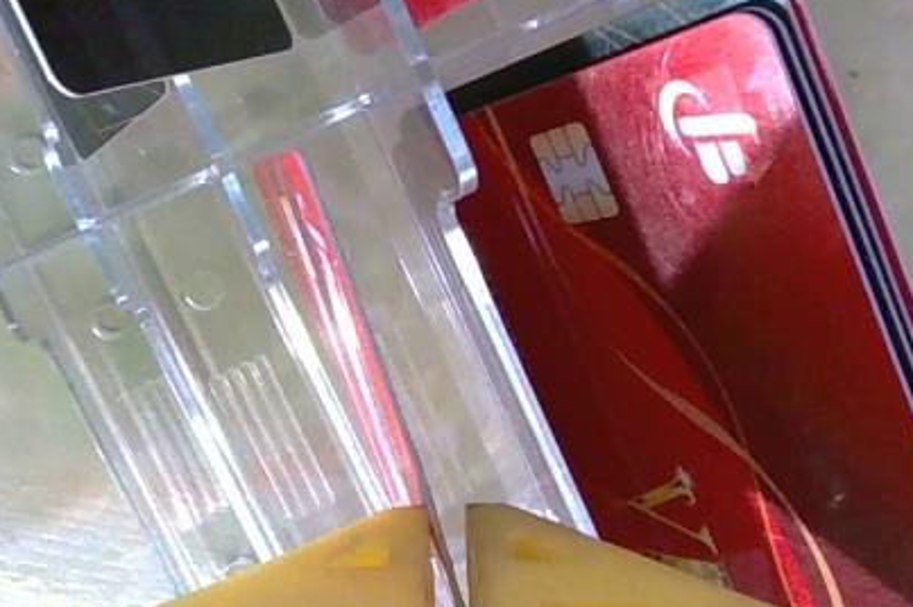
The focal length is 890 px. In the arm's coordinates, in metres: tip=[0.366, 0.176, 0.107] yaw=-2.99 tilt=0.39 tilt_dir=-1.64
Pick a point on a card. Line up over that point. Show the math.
Card: pixel (671, 223)
Spot straight below the gripper: (408, 350)
Gap right in the picture ≈ 0.022 m
Gap up in the picture ≈ 0.034 m
Picture right, in the arm's axes = (cos(yaw), sin(yaw)) = (cos(-2.99), sin(-2.99)) = (-0.989, -0.151)
Picture up, in the arm's axes = (-sin(yaw), cos(yaw)) = (0.151, -0.989)
Move = gap right × picture right + gap up × picture up = 0.022 × (-0.989, -0.151) + 0.034 × (0.151, -0.989) = (-0.017, -0.037) m
Goal = tip + move = (0.366, 0.176) + (-0.017, -0.037) = (0.349, 0.139) m
Distance to move = √((-0.017)² + (-0.037)²) = 0.041 m
Lined up before moving (within 0.02 m)? 0.041 ≥ 0.02, so no
